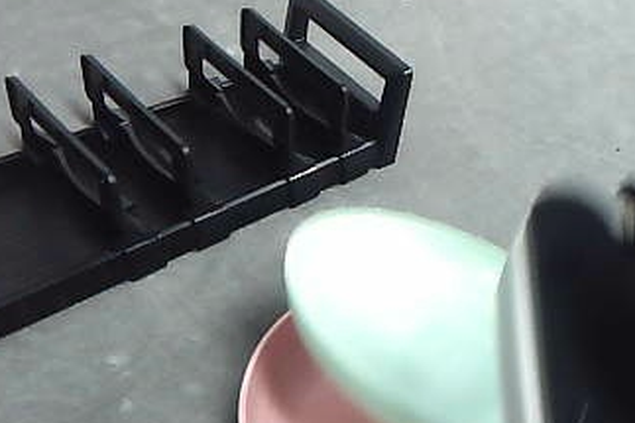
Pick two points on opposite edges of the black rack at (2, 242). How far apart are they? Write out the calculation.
True size ≈ 12.8 cm
Opposite edges: (15, 77), (111, 284)
Apparent size = √((111 − 15)² + (284 − 77)²) = 228 px
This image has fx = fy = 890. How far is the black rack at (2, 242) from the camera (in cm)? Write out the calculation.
Distance = focal length × true size ÷ apparent size = 890 × 12.8 ÷ 228 = 50.0 cm
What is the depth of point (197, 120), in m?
0.627
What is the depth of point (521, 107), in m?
0.732
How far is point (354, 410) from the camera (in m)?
0.487
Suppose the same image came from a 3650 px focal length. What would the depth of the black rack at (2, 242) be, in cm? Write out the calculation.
Distance = focal length × true size ÷ apparent size = 3650 × 12.8 ÷ 228 = 204.9 cm
